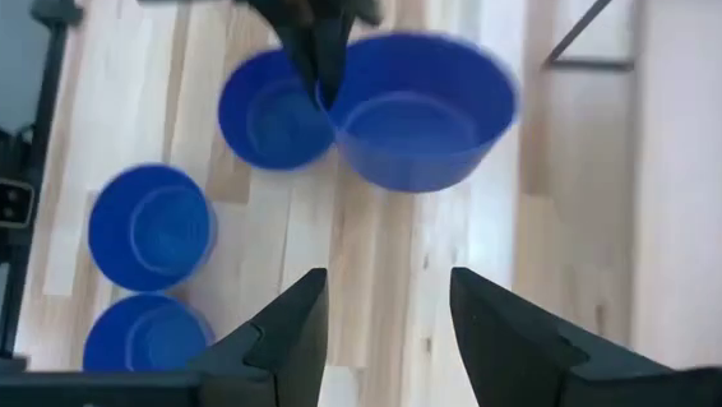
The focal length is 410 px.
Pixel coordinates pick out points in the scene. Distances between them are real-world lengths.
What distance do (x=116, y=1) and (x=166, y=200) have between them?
0.238 m

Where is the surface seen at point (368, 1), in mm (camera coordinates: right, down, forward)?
(4, -118, 243)

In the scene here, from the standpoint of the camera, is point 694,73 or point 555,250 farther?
point 555,250

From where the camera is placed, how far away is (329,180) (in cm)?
40.8

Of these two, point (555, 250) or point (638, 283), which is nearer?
point (638, 283)

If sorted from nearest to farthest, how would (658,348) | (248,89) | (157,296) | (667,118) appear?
(658,348) → (667,118) → (157,296) → (248,89)

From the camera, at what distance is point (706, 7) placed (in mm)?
255

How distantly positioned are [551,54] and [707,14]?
149 mm

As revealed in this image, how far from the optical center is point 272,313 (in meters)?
0.078

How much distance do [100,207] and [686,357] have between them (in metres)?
0.456

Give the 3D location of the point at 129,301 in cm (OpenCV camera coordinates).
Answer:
(-21.2, 9.0, 36.8)

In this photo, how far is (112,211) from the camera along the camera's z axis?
39.3 centimetres

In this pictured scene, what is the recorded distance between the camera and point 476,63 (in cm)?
25.9

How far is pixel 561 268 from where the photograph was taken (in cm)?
37.9

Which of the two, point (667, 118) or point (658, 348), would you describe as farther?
point (667, 118)

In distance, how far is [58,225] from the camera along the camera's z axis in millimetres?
420

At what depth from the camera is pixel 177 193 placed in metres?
0.415

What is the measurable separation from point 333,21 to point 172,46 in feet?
0.953

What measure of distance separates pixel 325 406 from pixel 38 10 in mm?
519

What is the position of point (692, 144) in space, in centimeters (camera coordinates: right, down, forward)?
(19.3, -3.4, 24.5)

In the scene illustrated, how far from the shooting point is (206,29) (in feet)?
1.445

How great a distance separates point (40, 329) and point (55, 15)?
0.338 m

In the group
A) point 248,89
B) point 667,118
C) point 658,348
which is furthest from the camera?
point 248,89
